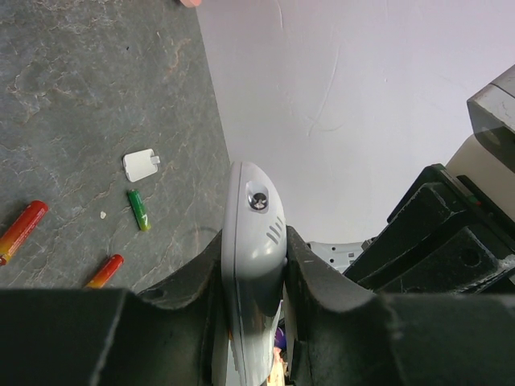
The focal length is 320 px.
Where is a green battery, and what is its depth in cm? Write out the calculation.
Location: (134, 199)
Endpoints: (131, 189), (146, 230)
Apparent span = sqrt((146 - 131)**2 + (230 - 189)**2) = 44 px
Actual span ~ 4.4 cm
Distance from the camera = focal length * actual span / apparent span = 320 * 4.4 / 44 = 32.0 cm
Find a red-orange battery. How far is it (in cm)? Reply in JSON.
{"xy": [24, 225], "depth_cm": 18.4}
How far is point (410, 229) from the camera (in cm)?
15.9
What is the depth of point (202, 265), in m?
0.097
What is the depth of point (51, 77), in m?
0.231
